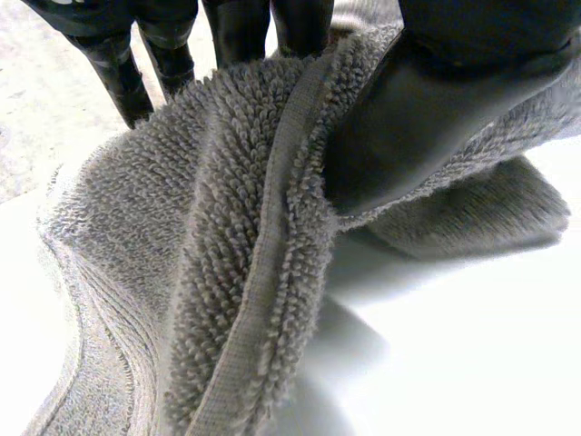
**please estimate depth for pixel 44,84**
58.4 cm

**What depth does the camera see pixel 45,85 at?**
58.5 cm

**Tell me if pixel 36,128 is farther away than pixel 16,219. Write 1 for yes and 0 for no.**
1

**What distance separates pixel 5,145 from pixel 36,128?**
5.3 cm

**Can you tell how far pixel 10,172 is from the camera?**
58.9 cm

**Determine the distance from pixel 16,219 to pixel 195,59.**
42.9 cm

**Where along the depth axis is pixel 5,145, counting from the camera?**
57.7 cm

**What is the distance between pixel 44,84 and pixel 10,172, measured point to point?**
15.7 cm

